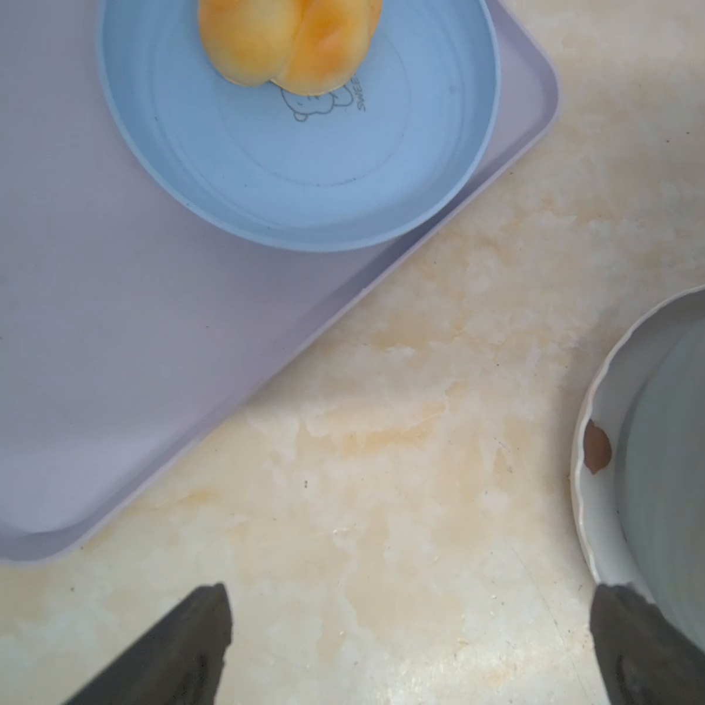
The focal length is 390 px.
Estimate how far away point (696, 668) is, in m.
0.07
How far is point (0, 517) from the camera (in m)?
0.18
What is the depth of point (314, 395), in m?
0.21
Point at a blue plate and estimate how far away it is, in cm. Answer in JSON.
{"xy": [312, 174], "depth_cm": 21.4}
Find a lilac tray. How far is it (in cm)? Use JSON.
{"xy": [50, 326], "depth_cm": 19.1}
